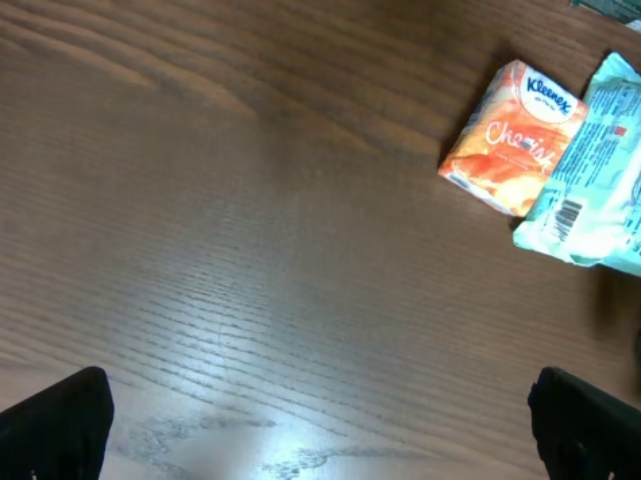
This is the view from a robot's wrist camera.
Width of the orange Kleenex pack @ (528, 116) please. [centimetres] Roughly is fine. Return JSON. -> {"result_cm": 5}
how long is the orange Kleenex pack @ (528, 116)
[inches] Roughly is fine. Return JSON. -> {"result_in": 3}
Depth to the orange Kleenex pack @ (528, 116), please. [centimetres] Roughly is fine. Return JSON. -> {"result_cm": 24}
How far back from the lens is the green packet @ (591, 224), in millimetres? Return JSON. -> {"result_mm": 248}
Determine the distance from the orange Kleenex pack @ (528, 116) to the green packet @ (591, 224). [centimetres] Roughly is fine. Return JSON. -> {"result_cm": 7}
